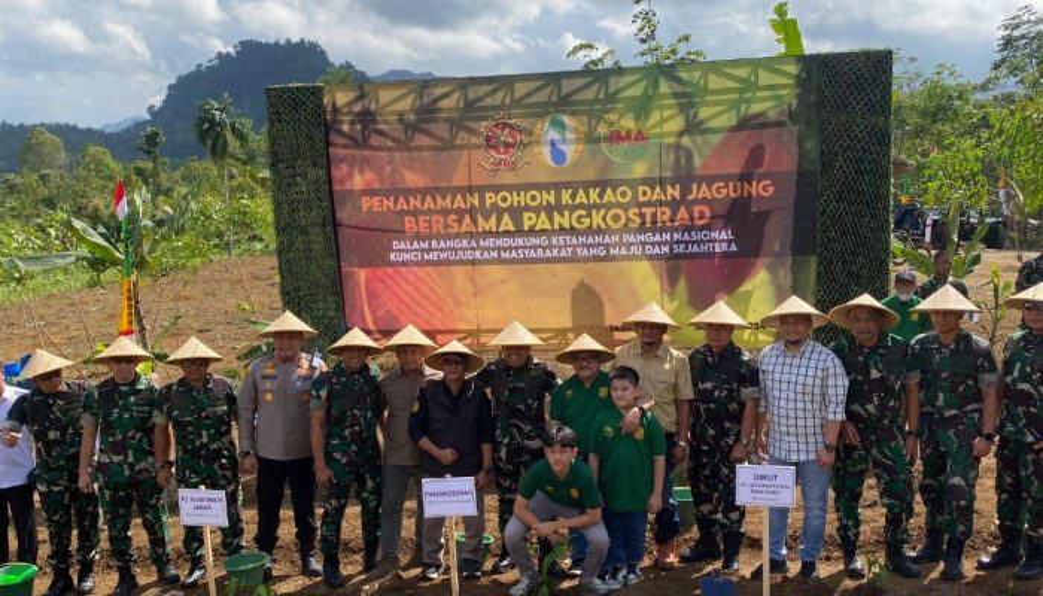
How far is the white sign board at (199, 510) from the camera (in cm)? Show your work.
Edges: (178, 507), (226, 507)
Physical size ≈ 28.1 cm
Size in the image = 226 − 178 = 48 px
Focal length ≈ 850 px
Depth = focal length × physical size ÷ size in the image = 850 × 28.1 ÷ 48 = 497.6 cm
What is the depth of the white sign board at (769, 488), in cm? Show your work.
Edges: (735, 485), (795, 485)
Physical size ≈ 32.7 cm
Size in the image = 795 − 735 = 60 px
Depth = focal length × physical size ÷ size in the image = 850 × 32.7 ÷ 60 = 463.3 cm
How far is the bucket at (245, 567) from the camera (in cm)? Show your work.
Edges: (224, 566), (271, 566)
Physical size ≈ 28.2 cm
Size in the image = 271 − 224 = 47 px
Depth = focal length × physical size ÷ size in the image = 850 × 28.2 ÷ 47 = 510.0 cm
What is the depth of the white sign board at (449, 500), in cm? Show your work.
Edges: (421, 497), (476, 497)
Physical size ≈ 30.8 cm
Size in the image = 476 − 421 = 55 px
Depth = focal length × physical size ÷ size in the image = 850 × 30.8 ÷ 55 = 476.0 cm
